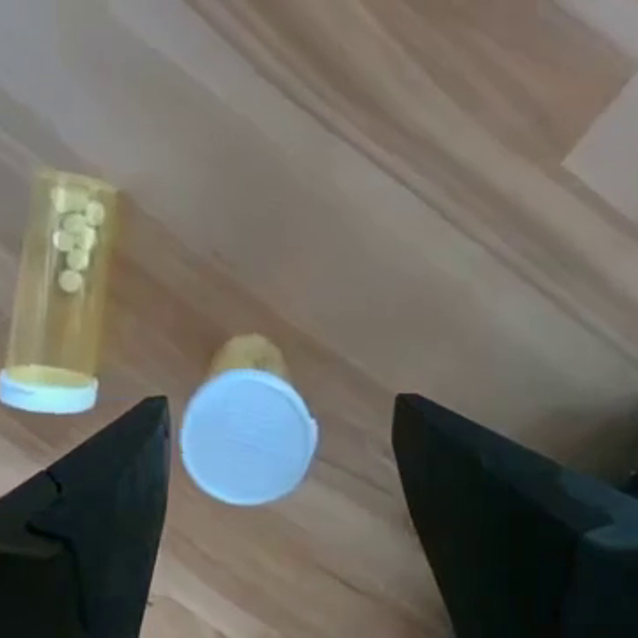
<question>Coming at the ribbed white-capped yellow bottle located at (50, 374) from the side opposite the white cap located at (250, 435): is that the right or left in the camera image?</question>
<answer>left</answer>
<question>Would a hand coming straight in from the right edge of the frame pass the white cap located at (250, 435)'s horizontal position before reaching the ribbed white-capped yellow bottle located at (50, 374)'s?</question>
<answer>yes</answer>
